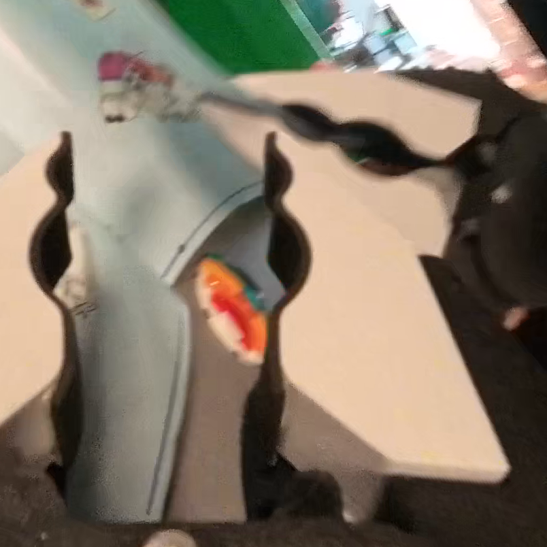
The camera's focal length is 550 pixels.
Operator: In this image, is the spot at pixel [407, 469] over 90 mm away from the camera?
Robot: no
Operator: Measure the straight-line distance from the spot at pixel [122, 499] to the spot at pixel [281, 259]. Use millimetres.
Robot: 103 mm
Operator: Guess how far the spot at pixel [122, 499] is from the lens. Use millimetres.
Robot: 170 mm
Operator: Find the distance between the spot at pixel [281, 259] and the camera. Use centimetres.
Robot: 11 cm
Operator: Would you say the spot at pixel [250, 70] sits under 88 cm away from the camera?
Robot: yes
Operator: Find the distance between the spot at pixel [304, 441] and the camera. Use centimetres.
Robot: 8 cm
